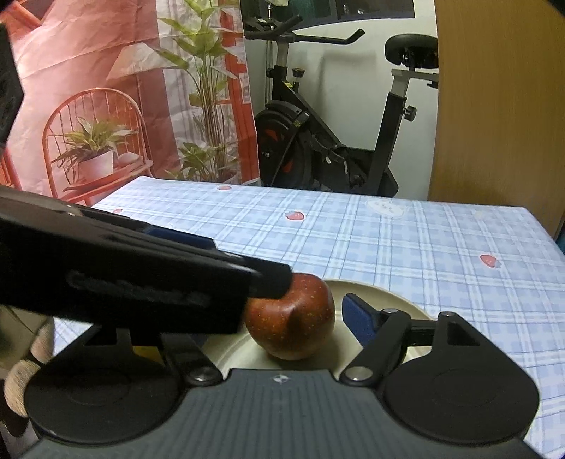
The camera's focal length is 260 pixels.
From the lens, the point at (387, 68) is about 912 mm away.
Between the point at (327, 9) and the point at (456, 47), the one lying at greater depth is the point at (327, 9).
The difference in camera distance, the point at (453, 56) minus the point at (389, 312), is 215 mm.
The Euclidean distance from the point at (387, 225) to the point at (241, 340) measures 232 mm.
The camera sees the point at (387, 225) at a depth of 319 mm.
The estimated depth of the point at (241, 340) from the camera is 186 mm.
